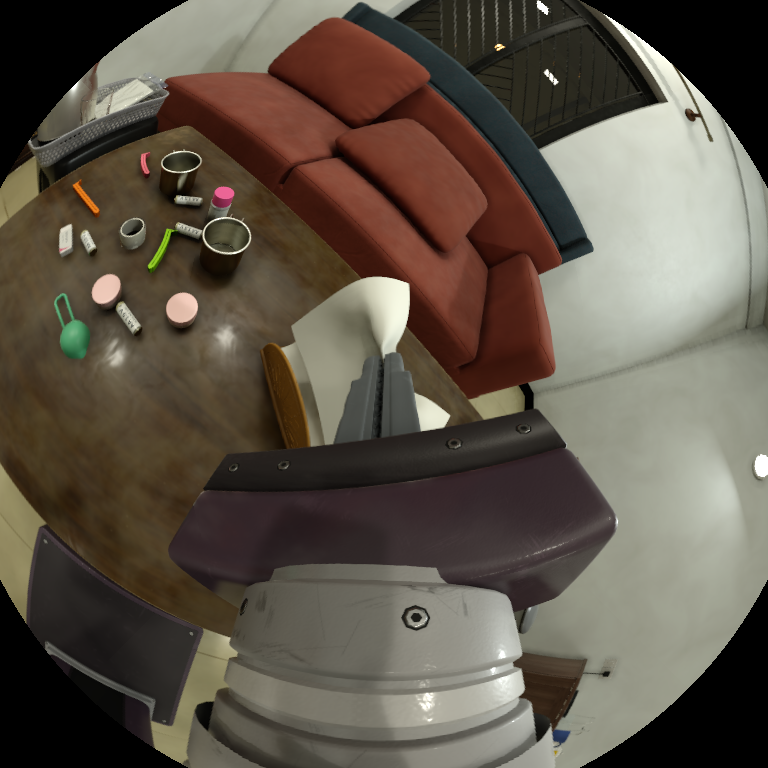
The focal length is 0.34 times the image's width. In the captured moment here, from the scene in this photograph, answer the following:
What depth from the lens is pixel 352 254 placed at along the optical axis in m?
0.66

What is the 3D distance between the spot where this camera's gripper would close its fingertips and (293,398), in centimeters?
13.2

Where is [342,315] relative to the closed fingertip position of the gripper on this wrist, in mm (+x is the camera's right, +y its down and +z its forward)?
(-34, -44, 13)

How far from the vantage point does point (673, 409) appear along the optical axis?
1.03 metres

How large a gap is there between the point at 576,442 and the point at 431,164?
2.05 meters

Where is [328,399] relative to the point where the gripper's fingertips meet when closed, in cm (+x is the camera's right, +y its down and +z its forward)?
(-5.2, 2.4, 5.1)

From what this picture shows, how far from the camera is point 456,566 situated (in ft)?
0.12

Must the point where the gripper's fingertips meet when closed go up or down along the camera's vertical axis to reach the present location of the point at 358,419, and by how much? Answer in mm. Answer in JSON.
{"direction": "down", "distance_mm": 25}

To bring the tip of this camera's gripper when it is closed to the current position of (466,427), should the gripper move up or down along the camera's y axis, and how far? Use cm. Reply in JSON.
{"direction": "down", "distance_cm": 2.3}

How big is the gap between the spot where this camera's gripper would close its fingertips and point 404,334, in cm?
35.0

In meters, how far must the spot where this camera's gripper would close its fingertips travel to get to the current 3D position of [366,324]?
0.04

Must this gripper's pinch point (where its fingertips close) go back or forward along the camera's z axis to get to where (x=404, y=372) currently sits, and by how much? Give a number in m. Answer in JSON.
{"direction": "back", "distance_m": 0.043}

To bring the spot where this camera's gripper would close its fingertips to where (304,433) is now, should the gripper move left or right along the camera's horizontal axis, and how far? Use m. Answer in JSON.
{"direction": "left", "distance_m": 0.086}

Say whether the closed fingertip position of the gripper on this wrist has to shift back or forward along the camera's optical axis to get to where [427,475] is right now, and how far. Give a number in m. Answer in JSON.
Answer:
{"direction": "back", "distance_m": 0.126}

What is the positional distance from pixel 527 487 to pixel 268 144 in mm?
850

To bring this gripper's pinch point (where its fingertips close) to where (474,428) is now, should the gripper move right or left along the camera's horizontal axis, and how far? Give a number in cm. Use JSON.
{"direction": "right", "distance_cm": 2.5}

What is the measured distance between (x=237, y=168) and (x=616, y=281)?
6.603 feet

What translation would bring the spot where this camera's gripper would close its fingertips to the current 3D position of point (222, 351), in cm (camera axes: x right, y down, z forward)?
(-20.3, -3.1, 9.5)

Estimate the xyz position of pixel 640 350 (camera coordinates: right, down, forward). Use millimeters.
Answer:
(2078, -271, 1358)

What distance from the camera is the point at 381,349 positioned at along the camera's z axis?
0.18 metres
